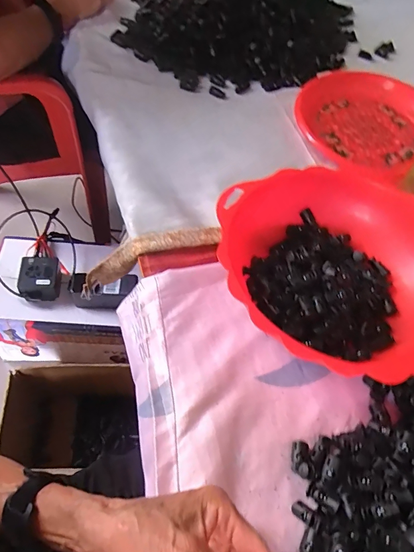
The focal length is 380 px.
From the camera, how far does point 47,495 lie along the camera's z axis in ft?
0.880

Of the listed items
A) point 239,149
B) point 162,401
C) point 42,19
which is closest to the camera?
point 162,401

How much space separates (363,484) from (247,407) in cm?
11.0

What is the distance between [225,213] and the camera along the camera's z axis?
40.4 cm

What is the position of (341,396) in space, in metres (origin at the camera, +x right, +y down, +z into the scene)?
(0.130, 0.121, 0.375)

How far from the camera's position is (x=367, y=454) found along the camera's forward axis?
328 millimetres

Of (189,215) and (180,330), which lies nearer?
(180,330)

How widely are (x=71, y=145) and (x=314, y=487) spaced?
71.3cm

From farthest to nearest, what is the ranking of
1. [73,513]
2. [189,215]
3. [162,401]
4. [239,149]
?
[239,149] → [189,215] → [162,401] → [73,513]

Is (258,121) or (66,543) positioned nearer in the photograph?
(66,543)

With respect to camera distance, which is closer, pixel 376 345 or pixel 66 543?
pixel 66 543

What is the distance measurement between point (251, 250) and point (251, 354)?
11.5 cm

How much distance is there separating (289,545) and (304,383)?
0.464ft

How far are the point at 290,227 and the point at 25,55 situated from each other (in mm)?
543

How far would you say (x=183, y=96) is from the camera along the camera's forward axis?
62.0 centimetres

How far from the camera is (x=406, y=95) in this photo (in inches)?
24.38

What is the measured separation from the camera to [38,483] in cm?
28.2

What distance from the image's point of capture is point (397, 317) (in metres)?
0.422

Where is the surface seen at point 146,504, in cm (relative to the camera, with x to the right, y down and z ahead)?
(-4.2, 15.9, 24.3)

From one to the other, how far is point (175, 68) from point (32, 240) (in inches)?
17.47

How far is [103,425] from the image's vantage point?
0.751 metres

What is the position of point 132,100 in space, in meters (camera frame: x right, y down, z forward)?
(-0.118, -0.263, 0.599)

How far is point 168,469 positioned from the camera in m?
0.315
